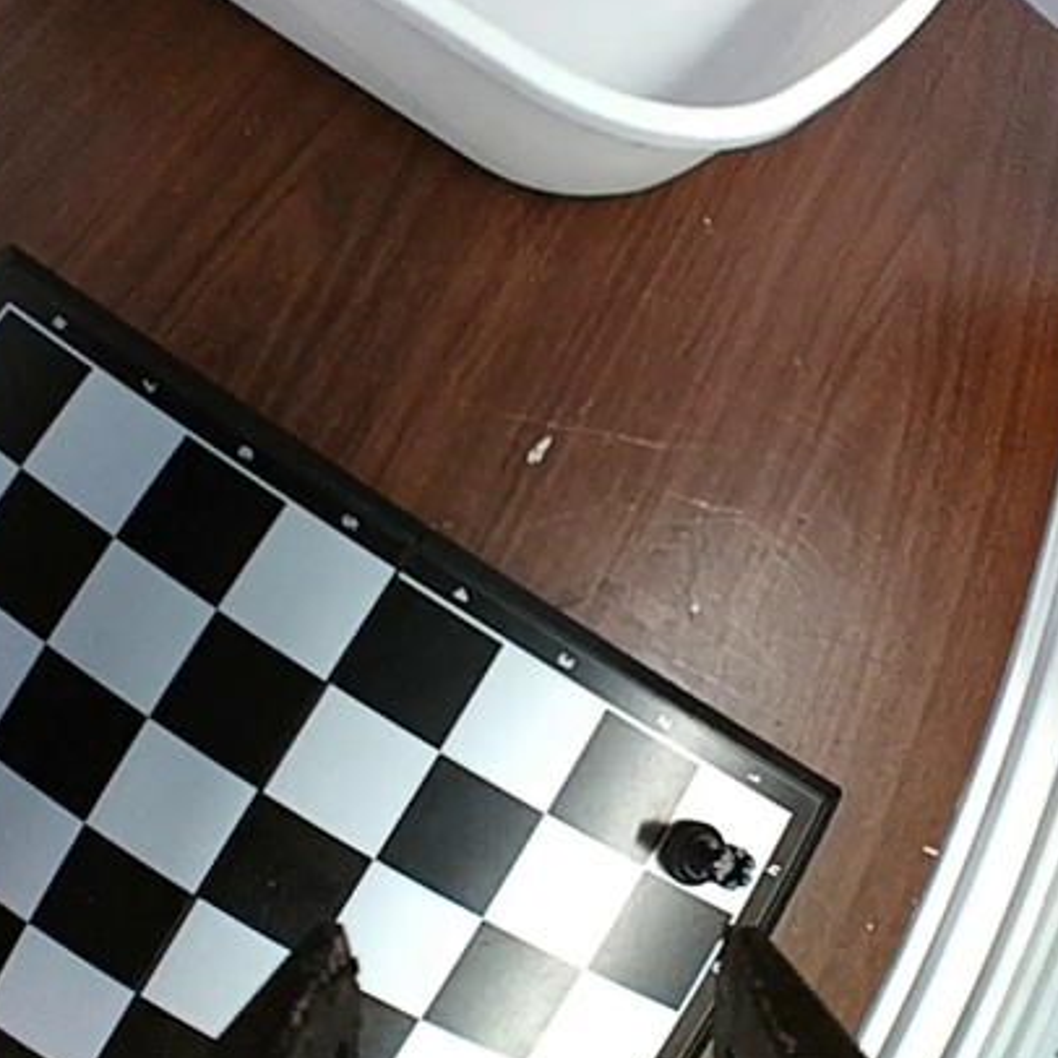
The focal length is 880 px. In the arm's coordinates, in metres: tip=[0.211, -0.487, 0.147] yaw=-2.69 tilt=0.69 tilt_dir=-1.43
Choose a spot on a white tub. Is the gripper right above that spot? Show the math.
White tub: at (595, 27)
Where the gripper would land: (422, 838)
Gap right in the picture ~ 0.050 m
Gap up in the picture ~ 0.261 m
Picture right, in the arm's axes = (cos(yaw), sin(yaw)) = (cos(-2.69), sin(-2.69)) = (-0.900, -0.436)
Picture up, in the arm's axes = (-sin(yaw), cos(yaw)) = (0.436, -0.900)
Move = gap right * picture right + gap up * picture up = 0.050 * (-0.900, -0.436) + 0.261 * (0.436, -0.900) = (0.069, -0.257) m
Goal = tip + move = (0.211, -0.487) + (0.069, -0.257) = (0.280, -0.744) m
Distance to move = sqrt(0.069**2 + (-0.257)**2) = 0.266 m
Lined up (within 0.02 m)? 0.266 >= 0.02, so no
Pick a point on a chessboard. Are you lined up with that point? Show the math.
Chessboard: at (115, 699)
Where the gripper would land: (422, 838)
Gap right in the picture ~ -0.076 m
Gap up in the picture ~ 0.031 m
Picture right, in the arm's axes = (cos(yaw), sin(yaw)) = (cos(-2.69), sin(-2.69)) = (-0.900, -0.436)
Picture up, in the arm's axes = (-sin(yaw), cos(yaw)) = (0.436, -0.900)
Move = gap right * picture right + gap up * picture up = -0.076 * (-0.900, -0.436) + 0.031 * (0.436, -0.900) = (0.082, 0.005) m
Goal = tip + move = (0.211, -0.487) + (0.082, 0.005) = (0.293, -0.482) m
Distance to move = sqrt(0.082**2 + 0.005**2) = 0.082 m
Lined up (within 0.02 m)? 0.082 >= 0.02, so no
